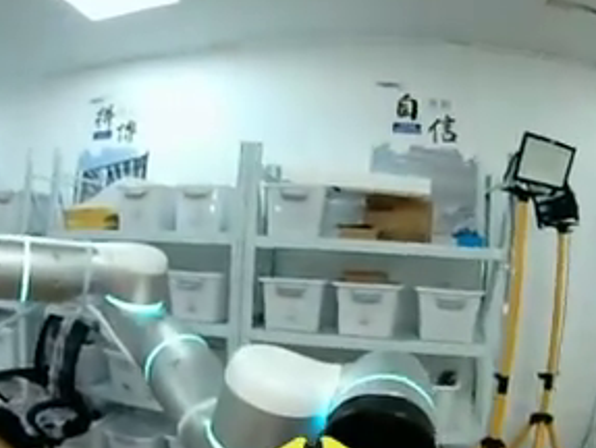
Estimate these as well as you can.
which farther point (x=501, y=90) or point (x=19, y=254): point (x=501, y=90)
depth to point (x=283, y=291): 1.89 m
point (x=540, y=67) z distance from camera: 2.28 m
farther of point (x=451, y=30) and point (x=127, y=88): point (x=127, y=88)
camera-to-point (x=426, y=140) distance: 2.36 m
